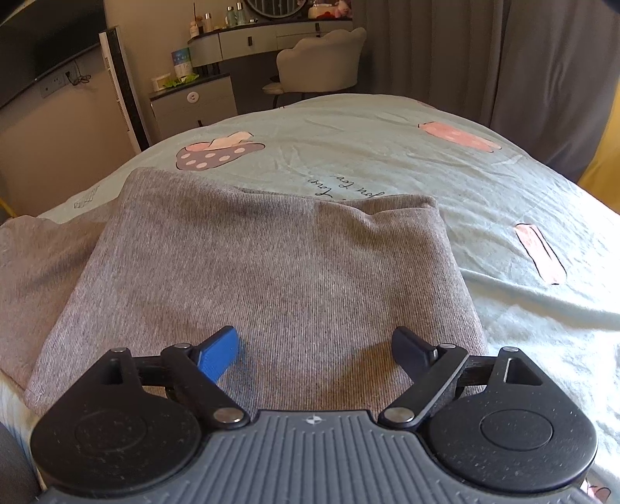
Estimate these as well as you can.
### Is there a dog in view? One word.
No

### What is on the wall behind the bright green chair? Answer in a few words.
The chair is pale, not green.

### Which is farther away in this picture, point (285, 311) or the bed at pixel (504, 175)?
The bed at pixel (504, 175).

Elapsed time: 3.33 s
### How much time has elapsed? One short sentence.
The elapsed time is 3.33 s.

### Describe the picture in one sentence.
A robot gripper faces a greyish-brown cloth lying on a bed with pale patterned bedding, with a dressing table, a chair and curtains in the background.

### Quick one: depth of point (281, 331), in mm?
167 millimetres.

